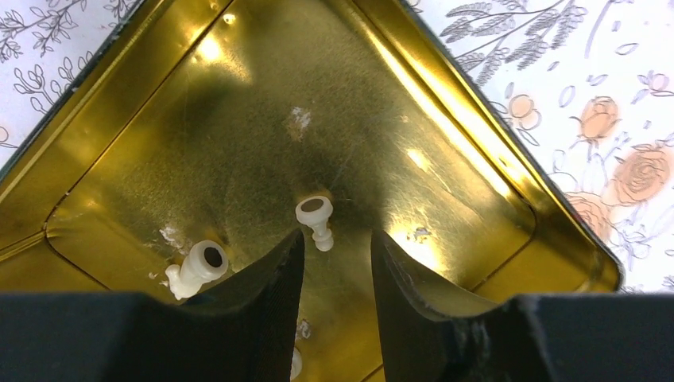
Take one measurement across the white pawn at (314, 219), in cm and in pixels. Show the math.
Actual size ~ 2.1 cm
Opposite edges: (314, 196), (315, 242)
Size in pixels = sqrt((315 - 314)**2 + (242 - 196)**2) = 46 px
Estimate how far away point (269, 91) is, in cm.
14.1
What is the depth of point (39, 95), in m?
0.140
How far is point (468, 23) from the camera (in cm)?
14.2
